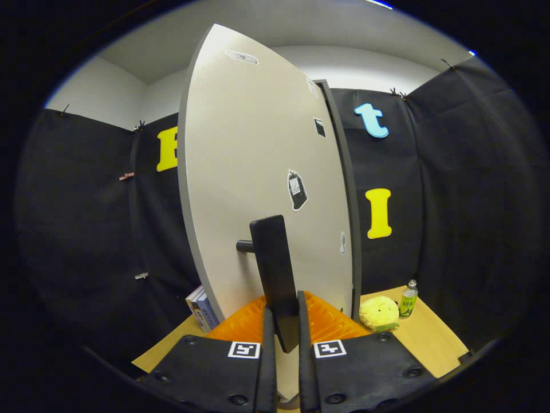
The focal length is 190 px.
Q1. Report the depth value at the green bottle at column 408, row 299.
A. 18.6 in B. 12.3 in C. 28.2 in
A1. A

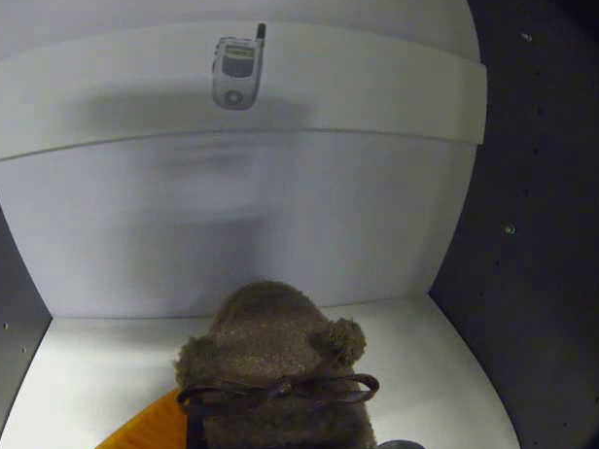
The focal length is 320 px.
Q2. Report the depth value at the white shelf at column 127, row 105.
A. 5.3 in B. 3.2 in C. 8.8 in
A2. A

